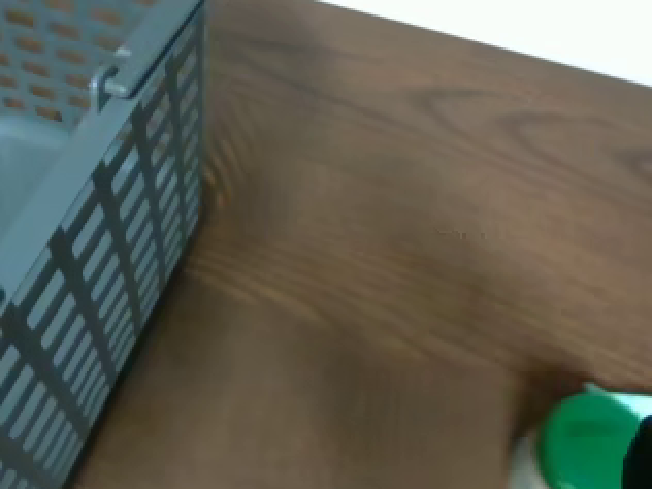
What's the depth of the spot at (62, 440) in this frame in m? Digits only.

0.376

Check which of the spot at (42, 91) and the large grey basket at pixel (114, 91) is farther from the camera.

spot at (42, 91)

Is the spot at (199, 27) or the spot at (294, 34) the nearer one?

spot at (199, 27)

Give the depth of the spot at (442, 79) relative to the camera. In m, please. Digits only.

0.647

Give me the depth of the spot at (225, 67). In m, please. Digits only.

0.641

